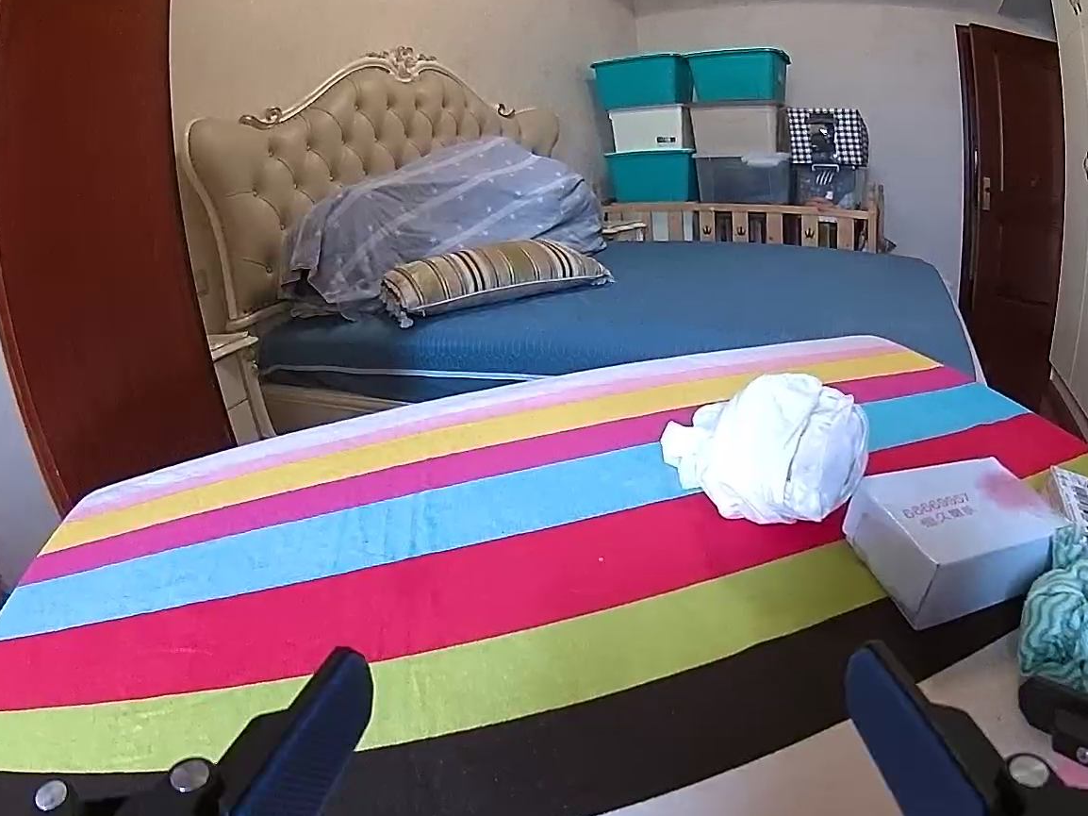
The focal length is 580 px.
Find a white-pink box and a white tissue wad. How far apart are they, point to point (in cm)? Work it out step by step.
White-pink box: at (955, 539), depth ≈ 19.6 cm
White tissue wad: at (778, 454), depth ≈ 23.3 cm
Difference in the image plane ≈ 7.2 cm
Depth difference = 23.3 − 19.6 = 3.7 cm
Total distance = √(difference in the image plane² + depth difference²) = √(7.2² + 3.7²) = 8.1 cm
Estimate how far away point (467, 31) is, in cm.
211.3
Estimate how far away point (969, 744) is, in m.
0.070
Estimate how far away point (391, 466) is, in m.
0.355
